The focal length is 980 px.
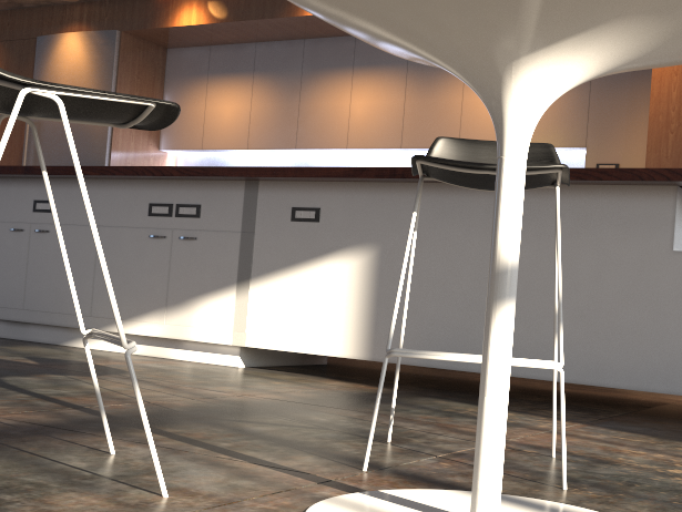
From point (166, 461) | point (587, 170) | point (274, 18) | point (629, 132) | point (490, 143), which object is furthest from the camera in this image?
point (274, 18)

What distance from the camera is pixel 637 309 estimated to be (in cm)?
376

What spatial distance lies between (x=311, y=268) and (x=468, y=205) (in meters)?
0.84

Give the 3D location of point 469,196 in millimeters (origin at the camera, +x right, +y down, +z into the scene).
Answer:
(551, -254, 4183)

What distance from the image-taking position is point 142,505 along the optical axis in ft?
5.58

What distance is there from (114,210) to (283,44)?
129 inches

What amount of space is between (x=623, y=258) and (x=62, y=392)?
2.13 m

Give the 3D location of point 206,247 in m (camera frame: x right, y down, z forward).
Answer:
(-0.66, -0.04, 4.93)

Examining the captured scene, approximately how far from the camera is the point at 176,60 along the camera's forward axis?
28.6 ft

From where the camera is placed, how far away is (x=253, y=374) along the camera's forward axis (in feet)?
14.8

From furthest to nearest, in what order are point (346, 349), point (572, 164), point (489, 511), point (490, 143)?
point (572, 164)
point (346, 349)
point (490, 143)
point (489, 511)

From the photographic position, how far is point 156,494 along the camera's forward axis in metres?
1.80

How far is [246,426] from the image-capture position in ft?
9.11

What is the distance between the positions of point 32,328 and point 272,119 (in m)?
3.15

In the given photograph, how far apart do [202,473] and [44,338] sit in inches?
149

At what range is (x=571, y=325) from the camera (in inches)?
153

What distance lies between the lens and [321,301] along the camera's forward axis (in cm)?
455

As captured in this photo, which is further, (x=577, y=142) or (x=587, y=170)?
(x=577, y=142)

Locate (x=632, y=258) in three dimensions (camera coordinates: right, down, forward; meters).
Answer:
(1.14, 0.01, 3.78)

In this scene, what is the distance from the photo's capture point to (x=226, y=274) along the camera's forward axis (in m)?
4.85

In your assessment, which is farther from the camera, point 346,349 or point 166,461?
point 346,349

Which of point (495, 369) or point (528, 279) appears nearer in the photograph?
point (495, 369)

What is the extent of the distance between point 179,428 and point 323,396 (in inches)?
45.5
